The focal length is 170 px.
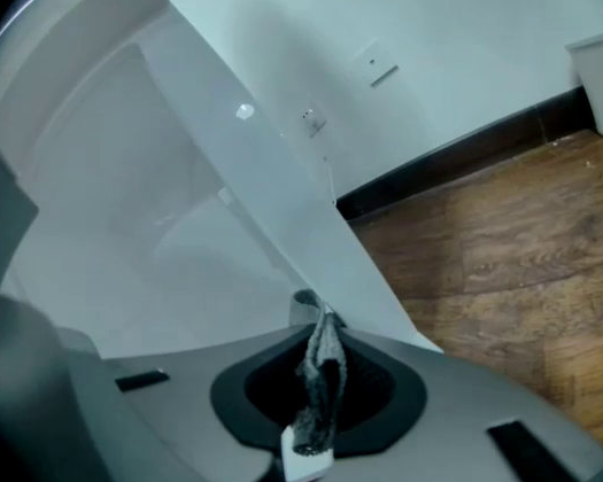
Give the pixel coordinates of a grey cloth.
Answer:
[321, 386]

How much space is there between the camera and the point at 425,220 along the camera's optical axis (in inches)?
12.45

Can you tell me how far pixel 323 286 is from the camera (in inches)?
4.22

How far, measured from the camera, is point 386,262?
12.44 inches

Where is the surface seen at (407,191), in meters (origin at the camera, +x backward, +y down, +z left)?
(-0.450, -0.152, -0.315)

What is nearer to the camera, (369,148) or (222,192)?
(222,192)

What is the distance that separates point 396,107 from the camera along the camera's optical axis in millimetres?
336

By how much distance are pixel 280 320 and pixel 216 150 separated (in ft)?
0.819

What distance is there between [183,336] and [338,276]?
27.5cm

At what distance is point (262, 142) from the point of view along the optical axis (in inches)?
3.23

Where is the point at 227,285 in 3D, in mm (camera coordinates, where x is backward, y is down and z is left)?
(-243, 64, 107)

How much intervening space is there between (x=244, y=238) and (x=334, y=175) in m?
0.473

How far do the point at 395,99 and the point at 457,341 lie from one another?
51.9 cm

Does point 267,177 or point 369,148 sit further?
point 369,148

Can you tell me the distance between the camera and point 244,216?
0.243 metres

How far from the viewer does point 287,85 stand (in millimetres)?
469

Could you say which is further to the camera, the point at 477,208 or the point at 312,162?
the point at 312,162

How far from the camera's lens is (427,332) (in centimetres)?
15.6
